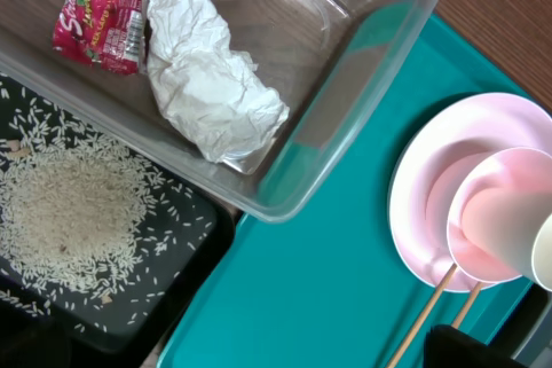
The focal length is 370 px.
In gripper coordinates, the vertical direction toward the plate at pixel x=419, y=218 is down.
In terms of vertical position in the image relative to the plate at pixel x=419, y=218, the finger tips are further down.
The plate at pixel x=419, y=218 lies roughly 291 mm from the fingertips.
